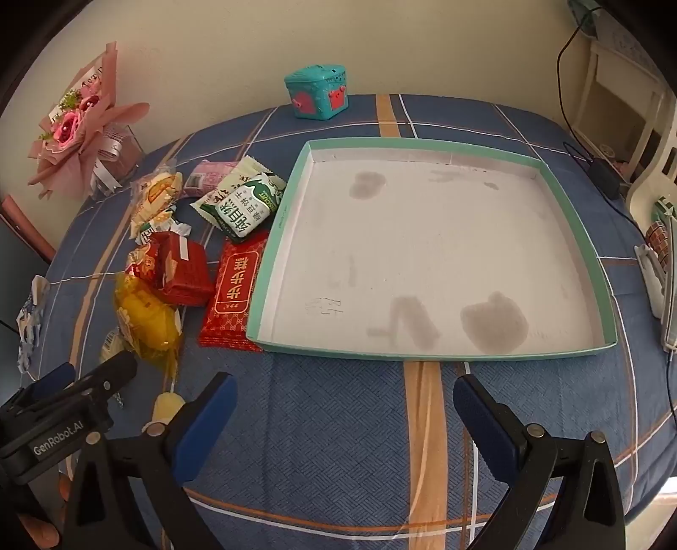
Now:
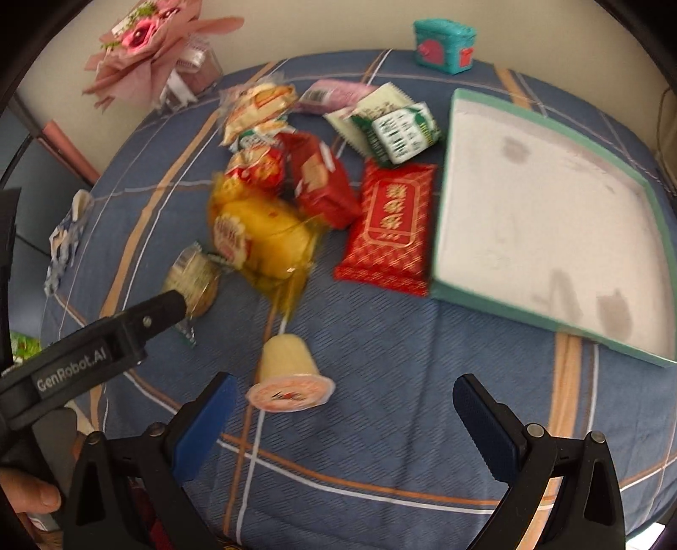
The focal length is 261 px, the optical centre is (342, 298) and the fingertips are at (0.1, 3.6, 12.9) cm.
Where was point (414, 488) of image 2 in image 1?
[280, 512]
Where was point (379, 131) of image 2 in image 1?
[222, 213]
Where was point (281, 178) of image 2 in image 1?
[155, 272]
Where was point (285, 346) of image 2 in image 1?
[165, 404]
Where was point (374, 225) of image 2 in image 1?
[222, 298]
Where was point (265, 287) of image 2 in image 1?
[156, 358]
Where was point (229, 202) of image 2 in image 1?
[125, 297]
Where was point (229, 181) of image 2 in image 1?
[128, 277]
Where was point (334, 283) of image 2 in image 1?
[201, 350]
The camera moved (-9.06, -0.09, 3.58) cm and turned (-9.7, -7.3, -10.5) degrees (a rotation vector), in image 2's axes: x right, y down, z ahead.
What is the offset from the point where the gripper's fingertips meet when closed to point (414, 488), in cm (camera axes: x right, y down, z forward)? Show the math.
In image 1: (280, 512)
Lens distortion: too large to triangulate
Estimated depth ≈ 12.1 cm
Right of the camera ≈ 4.3 cm
Down from the camera ≈ 11.3 cm
Offset = (right, down, depth) - fingertips = (4.3, 11.3, 12.1) - (0.1, 3.6, 12.9) = (4.2, 7.7, -0.8) cm
Is that point where the fingertips would close? no
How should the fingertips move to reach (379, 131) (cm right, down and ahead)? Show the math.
In image 1: (222, 213)
Lens distortion: too large to triangulate
Estimated depth ≈ 16.3 cm
Right of the camera ≈ 2.7 cm
Down from the camera ≈ -12.4 cm
Offset = (right, down, depth) - fingertips = (2.7, -12.4, 16.3) - (0.1, 3.6, 12.9) = (2.6, -16.0, 3.4) cm
Is that point where the fingertips would close? no
